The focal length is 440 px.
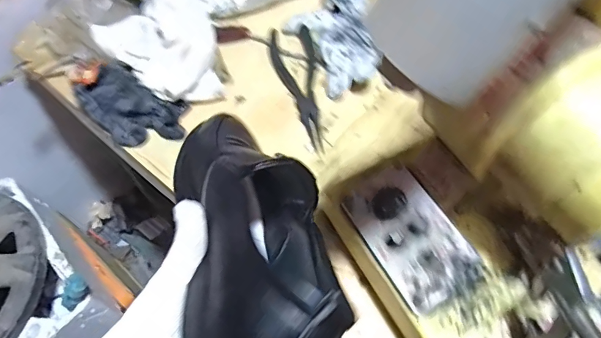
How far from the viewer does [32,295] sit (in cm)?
57.9

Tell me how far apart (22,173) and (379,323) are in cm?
70.3

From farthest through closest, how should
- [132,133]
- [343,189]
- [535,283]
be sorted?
[132,133] > [343,189] > [535,283]

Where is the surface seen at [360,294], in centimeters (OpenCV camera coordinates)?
(5.6, 11.8, 41.4)

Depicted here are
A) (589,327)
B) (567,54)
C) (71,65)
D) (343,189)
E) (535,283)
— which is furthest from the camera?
(71,65)

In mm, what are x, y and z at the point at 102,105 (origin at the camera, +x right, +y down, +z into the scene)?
(-237, -76, 529)

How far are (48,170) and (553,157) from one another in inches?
32.95

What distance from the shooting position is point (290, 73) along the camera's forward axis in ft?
1.869

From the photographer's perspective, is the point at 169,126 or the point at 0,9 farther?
the point at 0,9

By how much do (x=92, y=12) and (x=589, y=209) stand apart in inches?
24.86

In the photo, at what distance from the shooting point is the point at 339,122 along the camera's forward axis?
0.524 metres

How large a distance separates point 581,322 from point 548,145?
0.137 meters

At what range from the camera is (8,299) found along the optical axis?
1.866 feet

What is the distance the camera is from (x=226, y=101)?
1.790 ft

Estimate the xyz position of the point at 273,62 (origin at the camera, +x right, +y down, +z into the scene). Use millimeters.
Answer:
(-36, -139, 581)

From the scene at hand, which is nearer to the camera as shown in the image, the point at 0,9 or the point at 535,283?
the point at 535,283

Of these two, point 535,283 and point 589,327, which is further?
point 535,283

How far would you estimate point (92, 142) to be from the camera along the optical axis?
33.79 inches

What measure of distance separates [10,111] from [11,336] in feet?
1.178

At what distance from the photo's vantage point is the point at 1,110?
2.313ft

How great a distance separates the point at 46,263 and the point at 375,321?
1.546 feet

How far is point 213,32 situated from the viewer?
22.86 inches

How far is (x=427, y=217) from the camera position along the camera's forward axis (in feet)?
1.199
